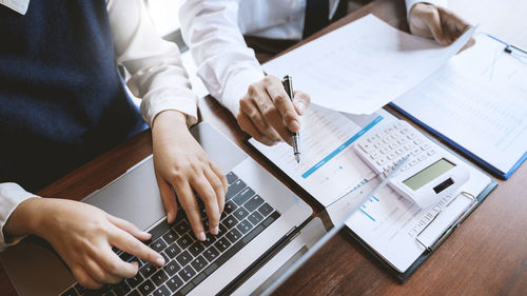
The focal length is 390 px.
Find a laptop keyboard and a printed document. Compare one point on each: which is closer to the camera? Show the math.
Laptop keyboard: at (191, 250), depth ≈ 40.8 cm
Printed document: at (363, 65), depth ≈ 59.2 cm
Depths: 40.8 < 59.2
Closer: laptop keyboard
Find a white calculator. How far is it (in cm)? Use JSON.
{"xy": [418, 166], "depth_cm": 46.1}
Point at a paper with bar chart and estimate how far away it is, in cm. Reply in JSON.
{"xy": [324, 155], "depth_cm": 49.3}
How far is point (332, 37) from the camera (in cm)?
65.0
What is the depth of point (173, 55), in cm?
60.5
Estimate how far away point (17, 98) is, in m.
0.51
